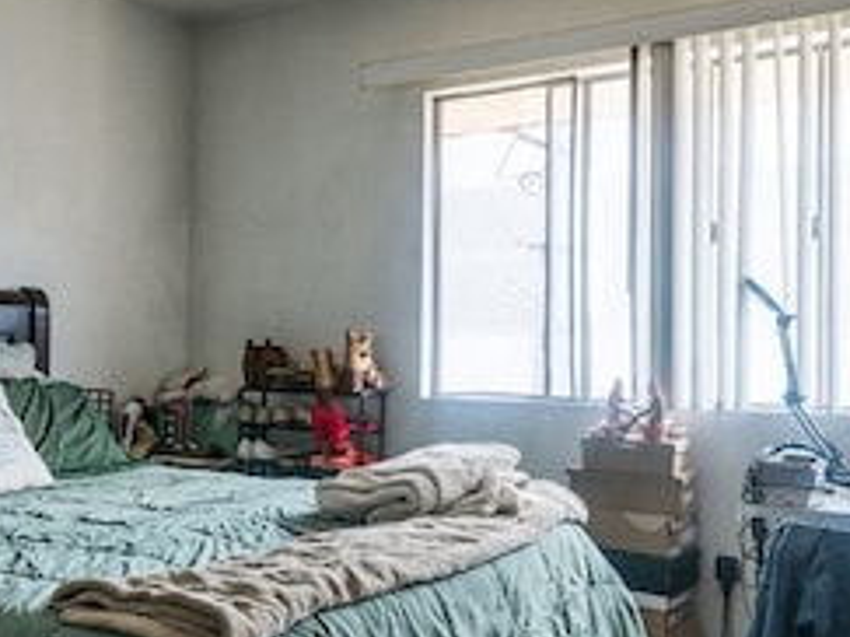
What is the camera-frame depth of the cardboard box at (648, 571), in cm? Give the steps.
Opposite edges: (603, 554), (699, 553)
Real size across the view ≈ 31.7 cm
Size in the image = sqrt((699 - 603)^2 + (554 - 553)^2) = 96 px
Focal length ≈ 1000 px
Distance = focal length * real size / size in the image = 1000 * 31.7 / 96 = 330.2 cm
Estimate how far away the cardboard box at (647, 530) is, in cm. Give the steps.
Opposite edges: (587, 524), (695, 535)
Real size across the view ≈ 35.8 cm
Size in the image = sqrt((695 - 587)^2 + (535 - 524)^2) = 109 px
Distance = focal length * real size / size in the image = 1000 * 35.8 / 109 = 328.4 cm
